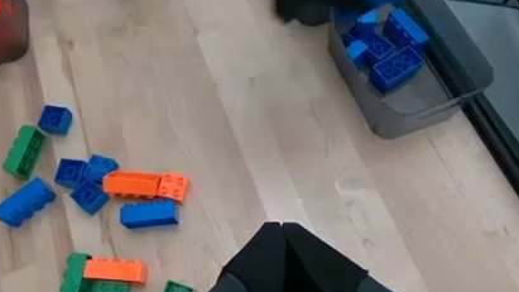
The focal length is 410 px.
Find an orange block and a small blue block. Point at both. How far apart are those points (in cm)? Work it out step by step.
Orange block: at (105, 268), depth ~ 45.7 cm
Small blue block: at (87, 195), depth ~ 50.5 cm
Gap in the image plane ~ 8.7 cm
Depth gap = 50.5 - 45.7 = 4.8 cm
Distance = sqrt(gap in the image plane**2 + depth gap**2) = sqrt(8.7**2 + 4.8**2) = 9.9 cm
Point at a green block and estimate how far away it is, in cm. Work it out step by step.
Position in the image: (29, 143)
Edges: (14, 175), (36, 128)
Apparent size = sqrt((36 - 14)**2 + (175 - 128)**2) = 52 px
Physical size ~ 6.6 cm
Distance = focal length * physical size / apparent size = 410 * 6.6 / 52 = 52.0 cm
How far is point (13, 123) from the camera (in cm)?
56.6
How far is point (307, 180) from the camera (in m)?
0.521
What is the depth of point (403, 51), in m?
0.562
